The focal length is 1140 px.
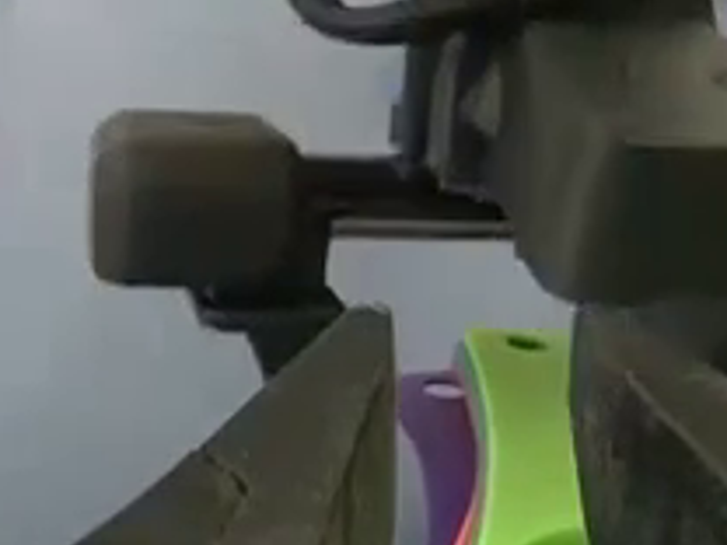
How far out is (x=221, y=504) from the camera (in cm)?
6.9

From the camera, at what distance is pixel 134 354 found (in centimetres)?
33.7

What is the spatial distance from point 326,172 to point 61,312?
14.5 centimetres

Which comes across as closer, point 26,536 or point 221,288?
point 221,288

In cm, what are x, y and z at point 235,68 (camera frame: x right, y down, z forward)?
(-5.4, -8.8, 47.9)

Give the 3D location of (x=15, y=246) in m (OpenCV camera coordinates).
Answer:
(-0.111, -0.009, 0.366)

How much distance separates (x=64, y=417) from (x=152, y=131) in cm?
12.6

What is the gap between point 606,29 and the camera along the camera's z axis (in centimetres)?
19.5

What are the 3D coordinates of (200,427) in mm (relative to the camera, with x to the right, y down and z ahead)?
(-45, 42, 320)

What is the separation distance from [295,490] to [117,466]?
245mm

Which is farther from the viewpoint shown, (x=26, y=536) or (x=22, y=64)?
(x=22, y=64)

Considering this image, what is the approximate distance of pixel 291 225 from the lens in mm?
223

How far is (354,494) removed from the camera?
7.5cm

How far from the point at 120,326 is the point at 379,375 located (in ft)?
0.873

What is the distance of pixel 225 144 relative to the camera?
0.713 feet

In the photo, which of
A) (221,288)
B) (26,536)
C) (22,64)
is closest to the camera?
(221,288)

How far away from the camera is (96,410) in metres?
0.319

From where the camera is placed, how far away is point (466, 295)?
0.383m

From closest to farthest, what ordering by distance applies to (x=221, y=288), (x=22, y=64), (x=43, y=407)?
1. (x=221, y=288)
2. (x=43, y=407)
3. (x=22, y=64)

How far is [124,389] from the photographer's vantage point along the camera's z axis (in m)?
0.327

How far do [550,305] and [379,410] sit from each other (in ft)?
1.005

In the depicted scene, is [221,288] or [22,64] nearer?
[221,288]

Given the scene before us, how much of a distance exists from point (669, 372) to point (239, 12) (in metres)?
0.453
